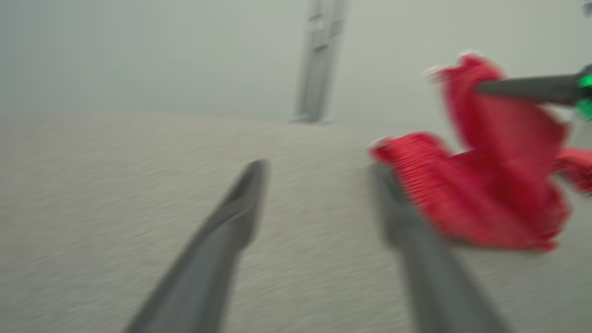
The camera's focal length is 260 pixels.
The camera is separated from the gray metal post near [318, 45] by 650 millimeters.
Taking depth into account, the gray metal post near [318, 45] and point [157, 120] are 442 millimeters apart.
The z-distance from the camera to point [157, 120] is 384 millimeters.
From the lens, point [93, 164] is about 278 millimeters away.
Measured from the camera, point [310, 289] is 196 millimeters away.
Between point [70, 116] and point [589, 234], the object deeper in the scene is point [70, 116].
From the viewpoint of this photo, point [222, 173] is 286 millimeters away.
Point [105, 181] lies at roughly 260 millimeters from the camera.
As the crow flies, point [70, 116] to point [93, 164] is 158 millimeters.
